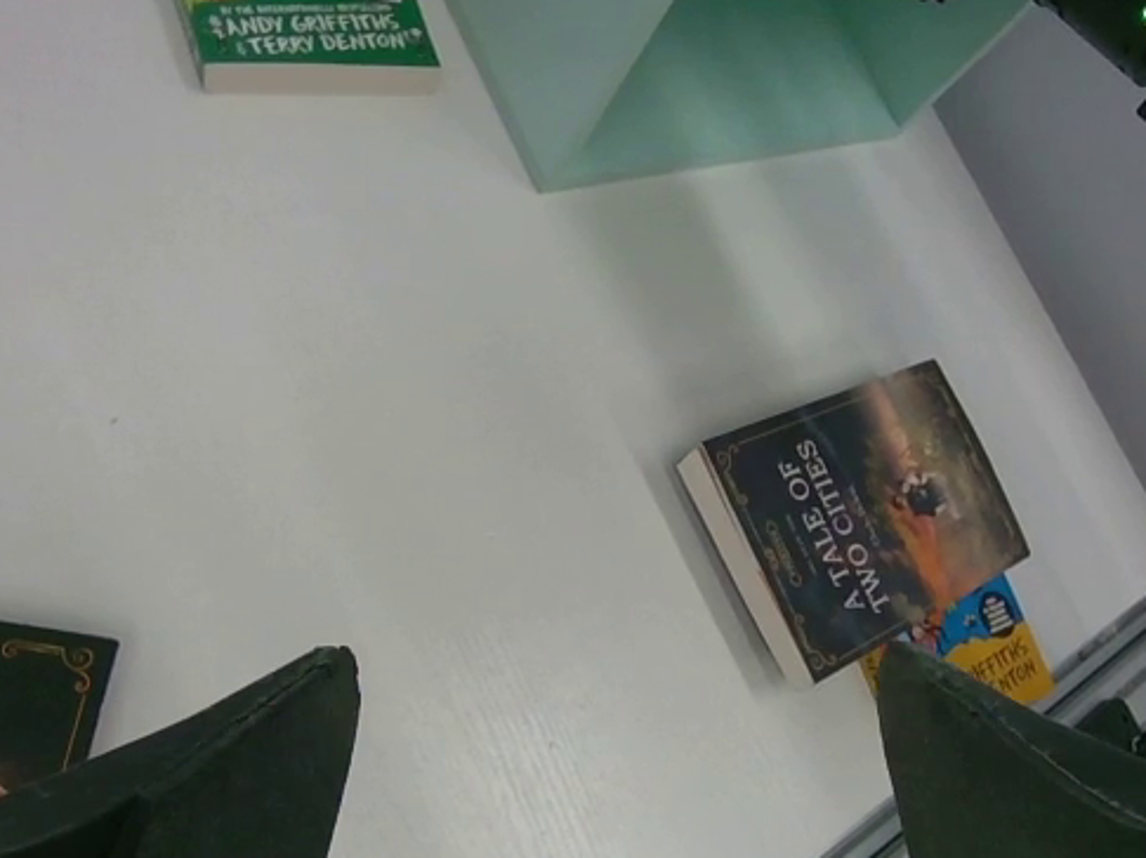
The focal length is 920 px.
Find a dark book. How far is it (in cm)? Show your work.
Location: (857, 512)
Endpoints: (804, 408), (912, 623)
Apparent size = √((912 − 804)² + (623 − 408)²) = 241 px
Real size ≈ 14.2 cm
Distance from the camera = focal length × real size ÷ apparent size = 920 × 14.2 ÷ 241 = 54.2 cm
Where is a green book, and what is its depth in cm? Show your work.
Location: (258, 36)
Endpoints: (189, 38), (430, 38)
Apparent size = 430 − 189 = 241 px
Real size ≈ 13.2 cm
Distance from the camera = focal length × real size ÷ apparent size = 920 × 13.2 ÷ 241 = 50.4 cm
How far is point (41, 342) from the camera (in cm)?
41.4
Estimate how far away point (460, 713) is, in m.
0.450
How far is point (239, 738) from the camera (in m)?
0.105
